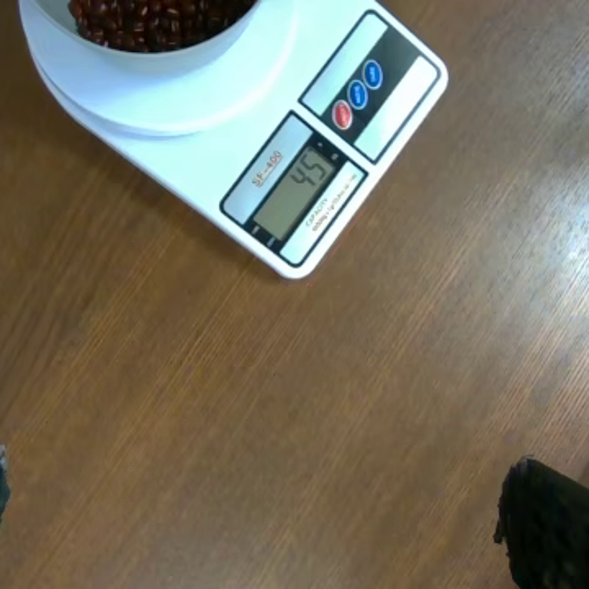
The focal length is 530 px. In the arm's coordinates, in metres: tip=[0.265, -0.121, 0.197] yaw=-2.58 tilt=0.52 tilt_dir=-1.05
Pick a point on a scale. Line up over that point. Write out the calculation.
Scale: pixel (267, 131)
Going straight down, the gripper lands at: (252, 377)
Gap right in the picture ≈ 0.007 m
Gap up in the picture ≈ 0.134 m
Picture right, in the arm's axes = (cos(yaw), sin(yaw)) = (cos(-2.58), sin(-2.58)) = (-0.846, -0.533)
Picture up, in the arm's axes = (-sin(yaw), cos(yaw)) = (0.533, -0.846)
Move = gap right × picture right + gap up × picture up = 0.007 × (-0.846, -0.533) + 0.134 × (0.533, -0.846) = (0.066, -0.117) m
Target = tip + move = (0.265, -0.121) + (0.066, -0.117) = (0.331, -0.238) m
Length of the move = √(0.066² + (-0.117)²) = 0.134 m
Lined up to begin with (within 0.02 m)? 0.134 ≥ 0.02, so no
